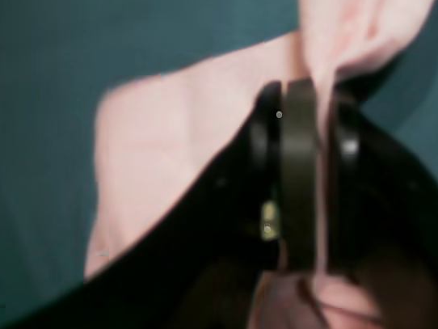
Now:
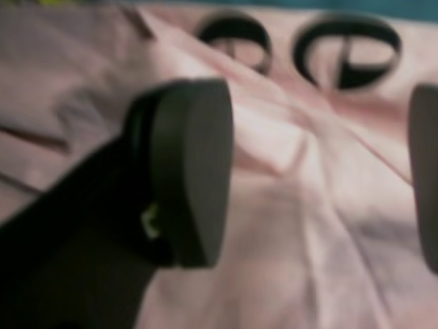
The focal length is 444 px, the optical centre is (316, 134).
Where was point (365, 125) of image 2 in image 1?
out of view
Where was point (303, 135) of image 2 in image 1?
out of view
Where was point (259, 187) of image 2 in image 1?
out of view
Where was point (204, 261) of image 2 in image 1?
on the gripper
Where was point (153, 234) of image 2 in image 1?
on the gripper
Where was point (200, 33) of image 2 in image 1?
out of view
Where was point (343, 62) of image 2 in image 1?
out of view
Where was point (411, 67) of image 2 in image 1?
out of view
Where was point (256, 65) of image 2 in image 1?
out of view
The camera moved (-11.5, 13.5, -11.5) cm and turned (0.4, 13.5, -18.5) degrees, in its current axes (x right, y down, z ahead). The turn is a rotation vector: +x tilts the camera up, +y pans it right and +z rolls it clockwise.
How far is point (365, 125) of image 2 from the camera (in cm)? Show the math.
In image 1: out of view, so can't triangulate
Depth ≈ 19.0 cm
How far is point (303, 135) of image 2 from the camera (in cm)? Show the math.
In image 1: out of view, so can't triangulate
Depth ≈ 19.6 cm
